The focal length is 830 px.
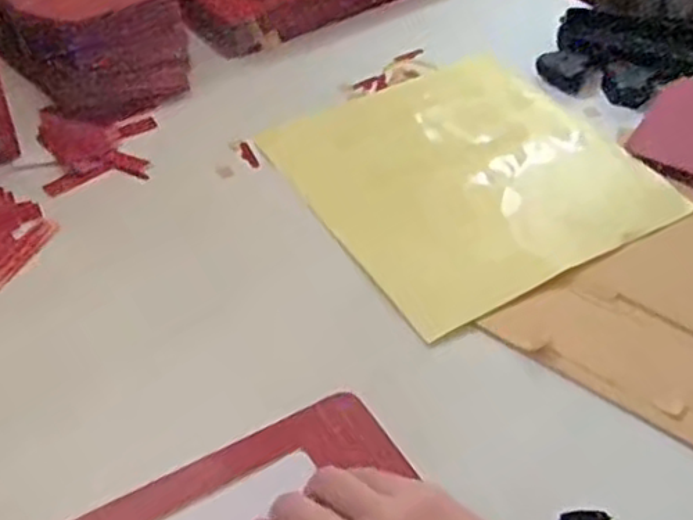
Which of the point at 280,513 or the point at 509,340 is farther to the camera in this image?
the point at 509,340

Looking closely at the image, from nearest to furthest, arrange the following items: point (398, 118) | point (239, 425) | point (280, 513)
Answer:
point (280, 513) → point (239, 425) → point (398, 118)

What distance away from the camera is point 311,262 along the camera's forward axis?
0.513 meters

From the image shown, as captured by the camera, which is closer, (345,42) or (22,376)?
(22,376)

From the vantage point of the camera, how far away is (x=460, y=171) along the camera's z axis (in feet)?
1.900

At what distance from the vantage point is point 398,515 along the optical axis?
33.3 cm

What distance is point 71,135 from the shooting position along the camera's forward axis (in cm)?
58.8

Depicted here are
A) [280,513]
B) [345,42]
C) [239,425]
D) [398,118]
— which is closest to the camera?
[280,513]

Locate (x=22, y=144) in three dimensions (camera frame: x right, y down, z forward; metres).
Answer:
(-0.231, -0.082, 0.584)

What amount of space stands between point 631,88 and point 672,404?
307 millimetres

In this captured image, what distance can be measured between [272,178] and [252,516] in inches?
9.90

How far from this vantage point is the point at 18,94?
0.605 meters

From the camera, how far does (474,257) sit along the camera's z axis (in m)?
0.518

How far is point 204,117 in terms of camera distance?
0.616 meters

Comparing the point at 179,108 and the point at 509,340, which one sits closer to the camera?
the point at 509,340

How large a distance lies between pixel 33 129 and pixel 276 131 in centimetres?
17.5

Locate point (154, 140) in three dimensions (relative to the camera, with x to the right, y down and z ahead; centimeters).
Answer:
(-13.9, -8.6, 59.6)

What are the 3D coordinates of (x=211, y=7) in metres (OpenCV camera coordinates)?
(-0.112, -0.208, 0.687)

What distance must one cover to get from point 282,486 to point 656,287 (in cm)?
25.3

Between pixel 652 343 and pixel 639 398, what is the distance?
4.2 cm

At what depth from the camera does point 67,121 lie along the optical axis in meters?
0.594

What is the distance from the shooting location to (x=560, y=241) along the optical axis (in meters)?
0.530

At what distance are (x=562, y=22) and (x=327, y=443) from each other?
43.5cm
